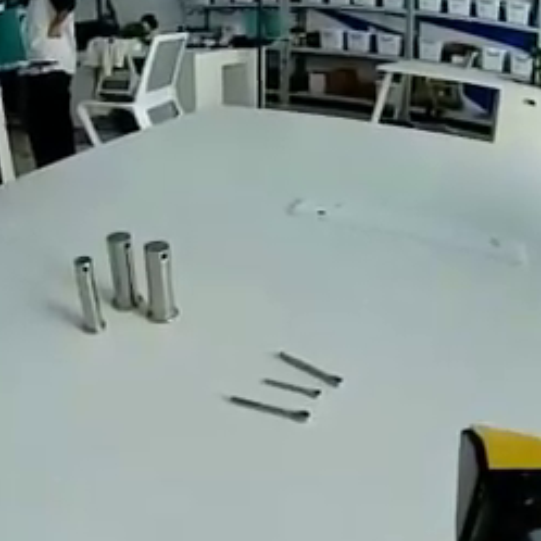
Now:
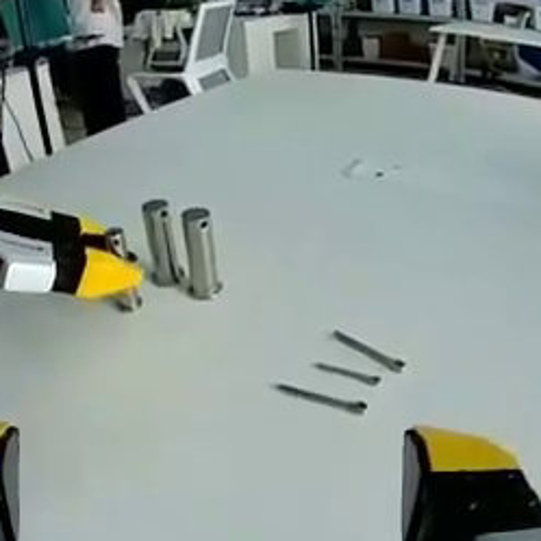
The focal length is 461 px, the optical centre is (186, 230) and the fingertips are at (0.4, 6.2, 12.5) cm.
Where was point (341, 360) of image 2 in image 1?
[286, 377]
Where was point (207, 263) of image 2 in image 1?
[165, 291]
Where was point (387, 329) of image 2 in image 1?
[327, 347]
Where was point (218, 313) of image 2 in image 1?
[174, 336]
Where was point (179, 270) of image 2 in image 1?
[138, 296]
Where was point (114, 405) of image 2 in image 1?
[81, 413]
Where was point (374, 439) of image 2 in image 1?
[319, 446]
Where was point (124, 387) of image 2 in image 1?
[90, 398]
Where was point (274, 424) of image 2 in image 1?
[225, 434]
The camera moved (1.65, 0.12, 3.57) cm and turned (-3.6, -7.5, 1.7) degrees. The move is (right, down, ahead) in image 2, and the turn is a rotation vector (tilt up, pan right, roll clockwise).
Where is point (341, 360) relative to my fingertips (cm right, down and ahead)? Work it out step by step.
Same point in image 1: (286, 377)
Lens distortion: too large to triangulate
Depth by eye ≈ 25.8 cm
Right of the camera ≈ 9.3 cm
Down from the camera ≈ 7.9 cm
From the fingertips = (right, down, depth) - fingertips = (9.3, 7.9, 25.8) - (0.4, 6.2, 12.5) = (8.9, 1.7, 13.3) cm
Would the fingertips close on that exact spot? no
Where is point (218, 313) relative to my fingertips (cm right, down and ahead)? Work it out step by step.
Same point in image 1: (174, 336)
Lens distortion: small
With the camera's turn undone = (174, 336) rotated by (3.6, 7.5, -1.7) degrees = (237, 306)
Disparity in x = 237 - 218 = 19 px
Pixels from centre = 237 - 186 = 51 px
Depth = (focal length × move right - pixels from centre × move ahead) / disparity = (461 × 1.65 - 51 × 3.57) / 19 = (760.65 - 182.07) / 19 = 578.58 / 19 = 30.5 cm
Right of the camera = (x - centre x) × depth / focal length = (218 - 186) × 30.5 / 461 = 2.1 cm
Down from the camera = (y - centre y) × depth / focal length = (313 - 230) × 30.5 / 461 = 5.5 cm
From the fingertips = (right, down, depth) - fingertips = (2.1, 5.5, 30.5) - (0.4, 6.2, 12.5) = (1.7, -0.7, 18.0) cm
Would the fingertips close on that exact spot? no
